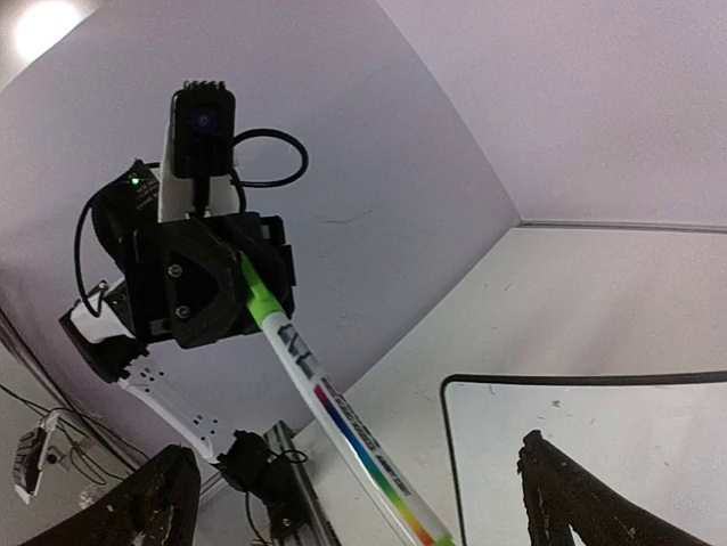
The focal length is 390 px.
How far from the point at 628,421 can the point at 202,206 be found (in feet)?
0.97

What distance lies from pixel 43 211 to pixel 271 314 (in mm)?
737

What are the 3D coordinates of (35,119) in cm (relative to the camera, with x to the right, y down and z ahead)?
(-64.1, -30.4, 54.1)

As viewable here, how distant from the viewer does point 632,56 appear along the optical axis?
0.42 metres

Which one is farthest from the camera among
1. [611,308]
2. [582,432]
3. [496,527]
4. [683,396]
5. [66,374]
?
[66,374]

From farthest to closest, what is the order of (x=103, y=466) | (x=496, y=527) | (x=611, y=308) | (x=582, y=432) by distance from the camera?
(x=103, y=466) → (x=611, y=308) → (x=496, y=527) → (x=582, y=432)

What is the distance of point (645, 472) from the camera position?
0.615 ft

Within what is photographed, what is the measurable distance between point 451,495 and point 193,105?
1.608 feet

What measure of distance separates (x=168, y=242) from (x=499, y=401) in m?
0.26

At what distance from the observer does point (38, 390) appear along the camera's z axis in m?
0.58

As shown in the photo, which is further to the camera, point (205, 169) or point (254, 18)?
point (254, 18)

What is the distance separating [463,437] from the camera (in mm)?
319

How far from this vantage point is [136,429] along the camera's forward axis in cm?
67.1

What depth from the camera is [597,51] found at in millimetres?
467

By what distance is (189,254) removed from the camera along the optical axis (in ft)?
0.55

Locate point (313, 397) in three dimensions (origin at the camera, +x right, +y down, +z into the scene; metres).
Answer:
(-0.014, 0.036, 0.110)

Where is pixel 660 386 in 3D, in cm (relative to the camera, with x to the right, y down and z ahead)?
(17.8, 6.8, 18.2)

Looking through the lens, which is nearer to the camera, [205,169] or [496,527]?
[205,169]

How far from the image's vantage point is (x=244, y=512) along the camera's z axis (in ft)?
2.05

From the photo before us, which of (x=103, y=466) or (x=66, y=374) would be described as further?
(x=103, y=466)

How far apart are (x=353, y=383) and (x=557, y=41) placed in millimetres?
774

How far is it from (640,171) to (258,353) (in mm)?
792

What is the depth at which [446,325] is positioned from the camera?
0.77 meters
